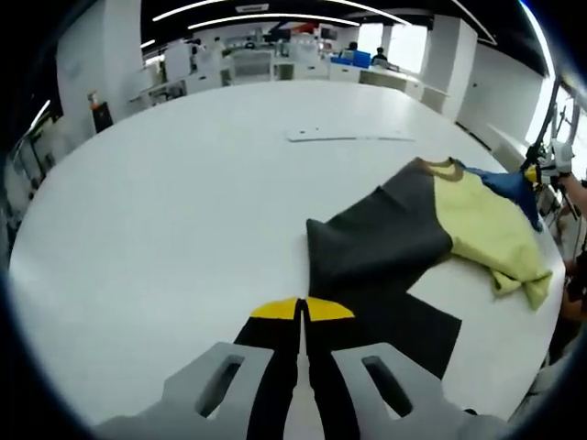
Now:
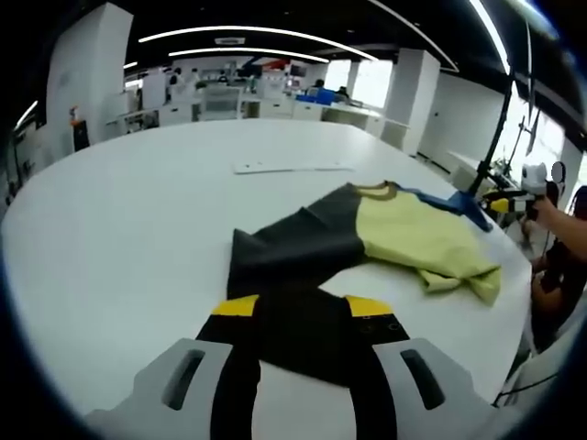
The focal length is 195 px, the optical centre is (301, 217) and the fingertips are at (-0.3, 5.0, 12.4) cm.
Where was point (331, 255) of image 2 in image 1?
[421, 252]
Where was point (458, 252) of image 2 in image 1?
[521, 252]
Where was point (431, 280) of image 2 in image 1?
[502, 283]
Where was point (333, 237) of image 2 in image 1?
[418, 227]
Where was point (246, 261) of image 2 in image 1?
[329, 260]
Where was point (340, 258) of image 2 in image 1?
[429, 255]
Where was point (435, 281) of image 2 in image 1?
[505, 284]
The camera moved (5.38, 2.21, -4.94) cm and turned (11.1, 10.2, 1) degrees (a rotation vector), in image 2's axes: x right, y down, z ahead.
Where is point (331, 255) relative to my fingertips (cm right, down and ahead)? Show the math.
Same point in image 1: (421, 252)
Lens distortion: too large to triangulate
Estimated depth ≈ 21.9 cm
Right of the camera ≈ 3.5 cm
Down from the camera ≈ 4.4 cm
Offset = (right, down, depth) − fingertips = (3.5, 4.4, 21.9) − (-0.3, 5.0, 12.4) = (3.8, -0.6, 9.5) cm
Between the fingers? no
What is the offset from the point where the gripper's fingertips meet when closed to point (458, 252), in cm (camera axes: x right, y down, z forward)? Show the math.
Same point in image 1: (521, 252)
Lens distortion: too large to triangulate
Estimated depth ≈ 22.1 cm
Right of the camera ≈ 23.8 cm
Down from the camera ≈ 5.4 cm
Offset = (right, down, depth) − fingertips = (23.8, 5.4, 22.1) − (-0.3, 5.0, 12.4) = (24.1, 0.4, 9.7) cm
Between the fingers? no
